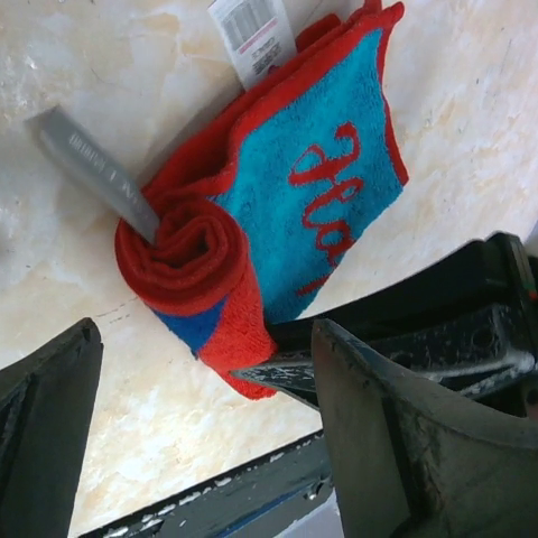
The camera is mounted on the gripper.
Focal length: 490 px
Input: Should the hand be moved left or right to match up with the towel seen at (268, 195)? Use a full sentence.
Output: Relative to the gripper, the towel seen at (268, 195) is on the right.
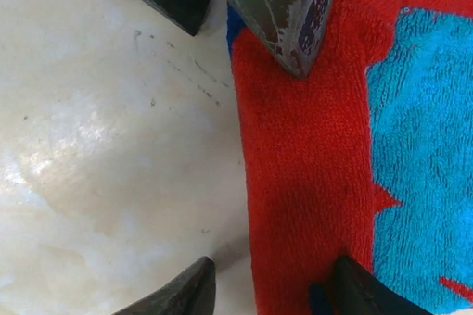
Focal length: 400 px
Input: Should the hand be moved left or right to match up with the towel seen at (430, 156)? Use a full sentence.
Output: Relative to the gripper, the towel seen at (430, 156) is on the right.
